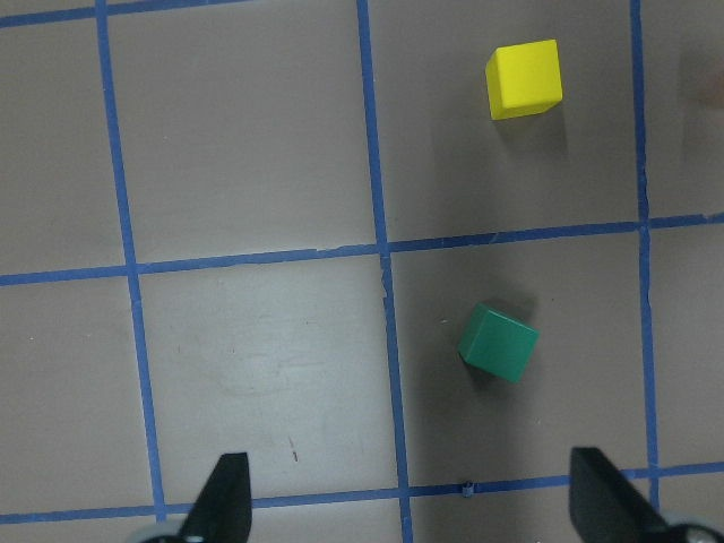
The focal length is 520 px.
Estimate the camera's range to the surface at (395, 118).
~48.1cm
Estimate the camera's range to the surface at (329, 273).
~49.4cm
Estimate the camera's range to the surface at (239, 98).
~48.3cm
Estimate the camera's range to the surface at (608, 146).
~47.9cm
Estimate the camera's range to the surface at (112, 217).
~49.5cm
